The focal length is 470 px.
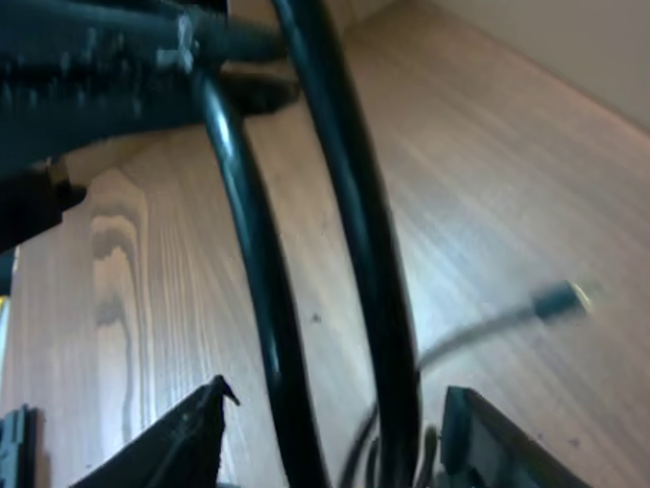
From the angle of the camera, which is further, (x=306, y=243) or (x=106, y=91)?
(x=306, y=243)

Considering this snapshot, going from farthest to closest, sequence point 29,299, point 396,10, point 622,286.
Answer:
point 396,10, point 29,299, point 622,286

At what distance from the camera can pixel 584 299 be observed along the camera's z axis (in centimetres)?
39.6

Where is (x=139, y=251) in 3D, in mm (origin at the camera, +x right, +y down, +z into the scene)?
(-254, 11, 649)

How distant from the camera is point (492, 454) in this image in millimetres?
69

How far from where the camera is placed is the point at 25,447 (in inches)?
20.11

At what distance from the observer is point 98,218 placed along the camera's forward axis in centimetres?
73.2

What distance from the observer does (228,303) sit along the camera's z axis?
1.764 ft

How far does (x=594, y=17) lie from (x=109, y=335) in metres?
0.647

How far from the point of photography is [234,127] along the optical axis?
81 mm

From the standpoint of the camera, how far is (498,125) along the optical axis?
0.547 meters

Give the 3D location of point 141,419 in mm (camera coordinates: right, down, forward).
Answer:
(-191, 183, 491)

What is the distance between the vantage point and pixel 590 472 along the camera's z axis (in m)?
0.326

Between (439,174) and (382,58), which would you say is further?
(382,58)

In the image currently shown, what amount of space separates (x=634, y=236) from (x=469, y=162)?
0.186 meters

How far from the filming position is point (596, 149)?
1.565ft

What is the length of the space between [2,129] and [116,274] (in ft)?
1.970

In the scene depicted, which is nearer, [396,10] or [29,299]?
[29,299]

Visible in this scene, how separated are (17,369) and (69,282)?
0.420 feet

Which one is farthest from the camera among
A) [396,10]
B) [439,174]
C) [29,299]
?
[396,10]

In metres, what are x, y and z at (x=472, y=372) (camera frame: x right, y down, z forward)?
(0.127, 0.110, 0.396)

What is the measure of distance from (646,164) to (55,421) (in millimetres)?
688
